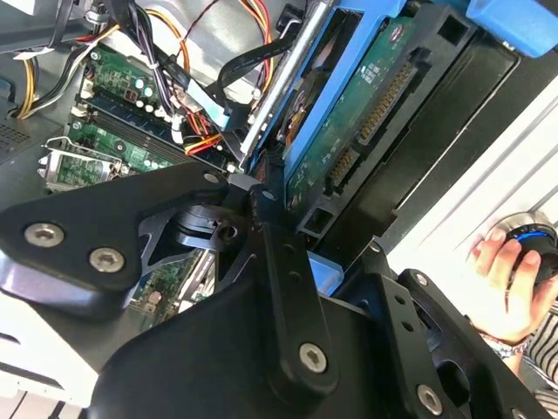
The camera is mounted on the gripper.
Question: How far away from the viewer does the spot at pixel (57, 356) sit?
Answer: 6.1 cm

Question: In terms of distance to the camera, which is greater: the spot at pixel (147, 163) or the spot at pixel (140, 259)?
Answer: the spot at pixel (147, 163)

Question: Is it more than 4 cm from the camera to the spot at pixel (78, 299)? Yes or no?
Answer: yes

